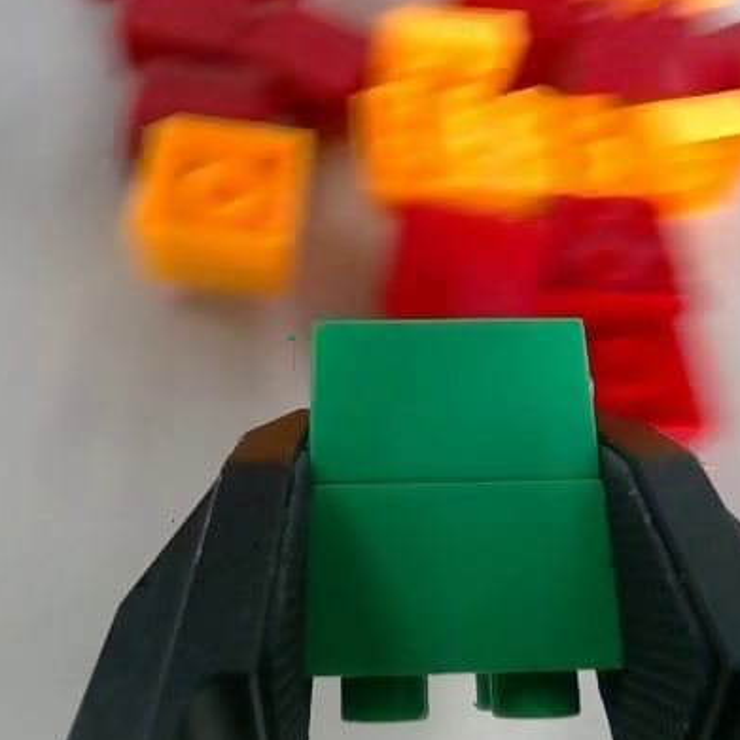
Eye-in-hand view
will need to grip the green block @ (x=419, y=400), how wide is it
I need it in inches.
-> 0.7 in.
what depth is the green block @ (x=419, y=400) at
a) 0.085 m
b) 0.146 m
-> a) 0.085 m
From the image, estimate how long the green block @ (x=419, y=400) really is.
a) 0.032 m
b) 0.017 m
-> a) 0.032 m
